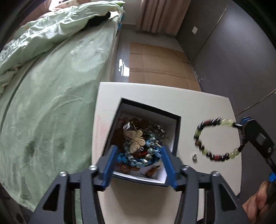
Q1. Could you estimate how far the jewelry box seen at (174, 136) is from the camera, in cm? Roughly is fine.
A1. 17 cm

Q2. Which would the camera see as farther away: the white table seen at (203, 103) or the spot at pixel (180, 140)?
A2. the white table seen at (203, 103)

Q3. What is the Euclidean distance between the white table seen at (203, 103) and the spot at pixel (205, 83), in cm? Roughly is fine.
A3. 76 cm

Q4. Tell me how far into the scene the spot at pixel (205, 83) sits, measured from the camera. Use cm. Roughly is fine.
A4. 81 cm

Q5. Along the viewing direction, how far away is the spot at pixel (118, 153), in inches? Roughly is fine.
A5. 7 in

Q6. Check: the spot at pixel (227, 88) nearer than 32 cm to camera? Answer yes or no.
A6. no

